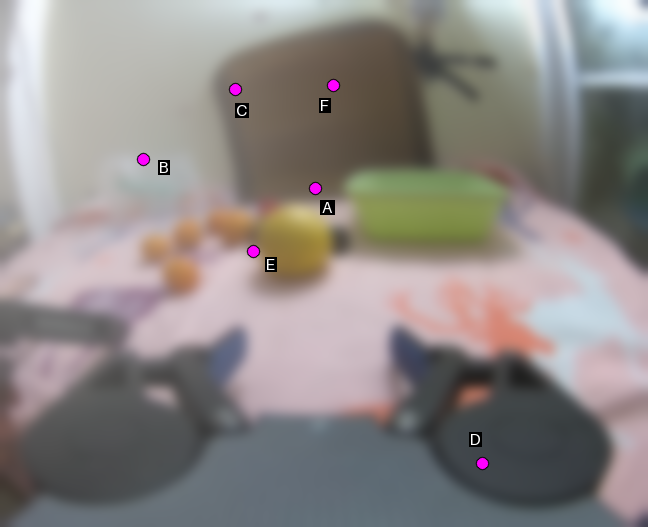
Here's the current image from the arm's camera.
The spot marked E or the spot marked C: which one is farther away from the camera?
the spot marked C
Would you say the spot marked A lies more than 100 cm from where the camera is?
no
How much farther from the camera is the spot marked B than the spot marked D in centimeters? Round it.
about 49 cm
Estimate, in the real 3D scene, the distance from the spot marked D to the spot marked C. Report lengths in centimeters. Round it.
about 64 cm
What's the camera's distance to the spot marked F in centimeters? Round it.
about 49 cm
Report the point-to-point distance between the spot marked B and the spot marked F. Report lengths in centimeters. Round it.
about 41 cm
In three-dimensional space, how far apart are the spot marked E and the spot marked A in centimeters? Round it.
about 27 cm
